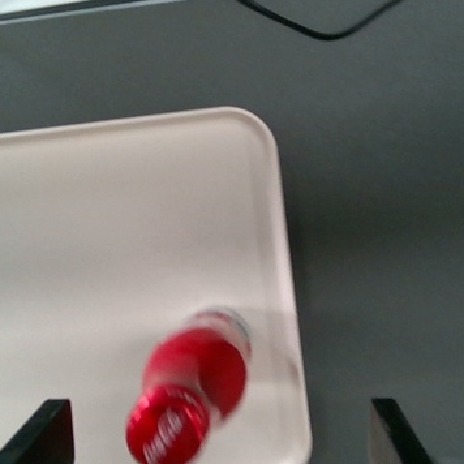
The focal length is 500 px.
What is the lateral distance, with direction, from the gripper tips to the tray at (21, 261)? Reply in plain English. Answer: Laterally, the tray lies away from the gripper tips by 15.4 cm to the left.
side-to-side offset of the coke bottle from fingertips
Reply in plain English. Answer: The lateral shift required before the jaws line up with the coke bottle is 1.1 cm to the left.
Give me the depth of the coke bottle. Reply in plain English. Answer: Relative to the camera, the coke bottle sits at a depth of 17.7 cm.
